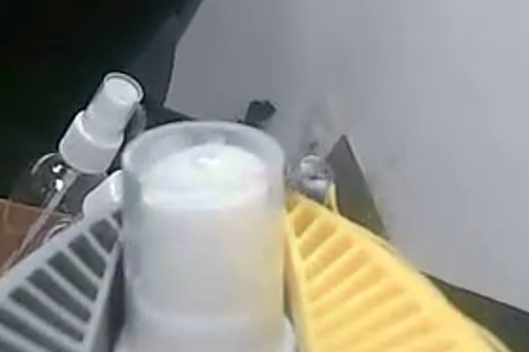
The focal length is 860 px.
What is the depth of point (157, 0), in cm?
70.2
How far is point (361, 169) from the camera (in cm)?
155.6
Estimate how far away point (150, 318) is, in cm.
10.6
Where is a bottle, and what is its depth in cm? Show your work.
Location: (50, 193)
Endpoints: (44, 157), (87, 194)
Size in the image = sqrt((87 - 44)^2 + (194 - 157)^2) = 57 px
Actual size: about 2.6 cm
Distance = focal length * actual size / size in the image = 860 * 2.6 / 57 = 39.2 cm
